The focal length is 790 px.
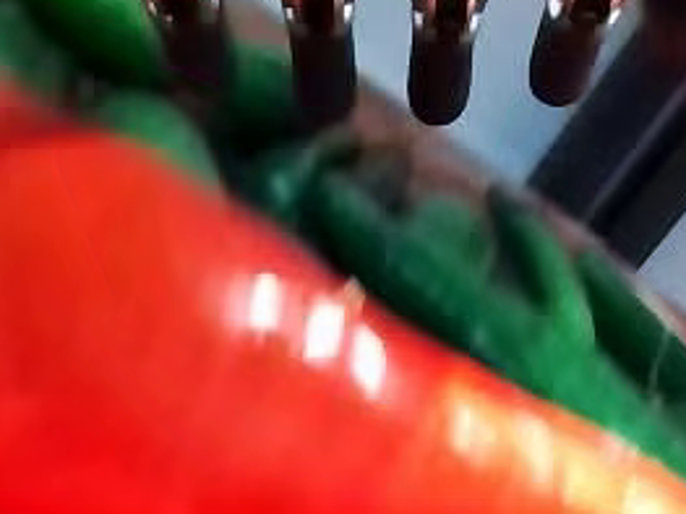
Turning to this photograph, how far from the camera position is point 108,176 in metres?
0.063

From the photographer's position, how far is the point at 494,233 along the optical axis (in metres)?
0.146

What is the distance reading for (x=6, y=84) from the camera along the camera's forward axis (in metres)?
0.089

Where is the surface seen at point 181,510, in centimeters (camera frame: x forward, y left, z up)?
(5.5, 1.1, -1.8)

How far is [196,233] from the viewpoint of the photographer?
2.44 inches

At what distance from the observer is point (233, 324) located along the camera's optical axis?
0.193 ft

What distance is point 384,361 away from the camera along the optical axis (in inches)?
2.49

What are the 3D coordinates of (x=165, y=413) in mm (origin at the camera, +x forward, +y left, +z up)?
(57, 12, -11)

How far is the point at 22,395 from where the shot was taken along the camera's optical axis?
5.6 centimetres

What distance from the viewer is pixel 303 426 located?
5.8cm

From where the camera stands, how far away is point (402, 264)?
0.128 meters
